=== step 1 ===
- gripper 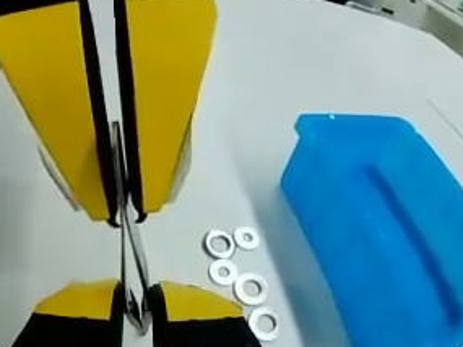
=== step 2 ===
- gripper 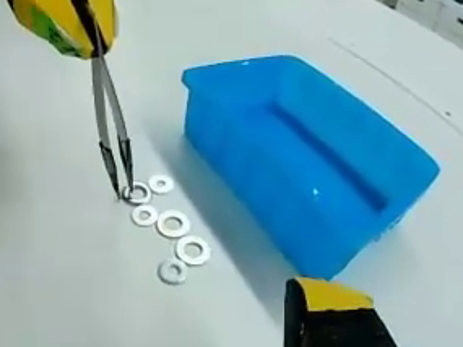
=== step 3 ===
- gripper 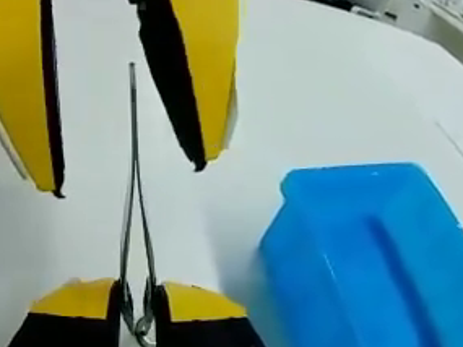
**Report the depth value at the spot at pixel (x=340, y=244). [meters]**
0.212 m

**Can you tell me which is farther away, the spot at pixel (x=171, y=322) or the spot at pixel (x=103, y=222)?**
The spot at pixel (x=103, y=222)

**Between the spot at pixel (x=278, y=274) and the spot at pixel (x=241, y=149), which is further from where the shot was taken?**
The spot at pixel (x=241, y=149)

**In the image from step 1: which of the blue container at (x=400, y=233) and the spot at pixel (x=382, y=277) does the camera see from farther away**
The blue container at (x=400, y=233)

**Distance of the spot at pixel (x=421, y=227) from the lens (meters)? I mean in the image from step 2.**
0.242 m

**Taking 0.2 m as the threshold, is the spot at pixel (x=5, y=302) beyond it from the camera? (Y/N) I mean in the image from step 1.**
N

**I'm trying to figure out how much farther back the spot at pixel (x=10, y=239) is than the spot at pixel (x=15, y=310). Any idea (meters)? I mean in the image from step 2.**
0.026 m

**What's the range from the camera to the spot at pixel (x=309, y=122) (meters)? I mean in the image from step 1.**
0.211 m

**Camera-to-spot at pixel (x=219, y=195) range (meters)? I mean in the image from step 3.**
0.215 m

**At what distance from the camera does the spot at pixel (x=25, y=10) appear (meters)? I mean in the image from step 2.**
0.116 m

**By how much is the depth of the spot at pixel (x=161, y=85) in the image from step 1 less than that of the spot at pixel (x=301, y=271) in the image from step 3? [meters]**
0.091 m

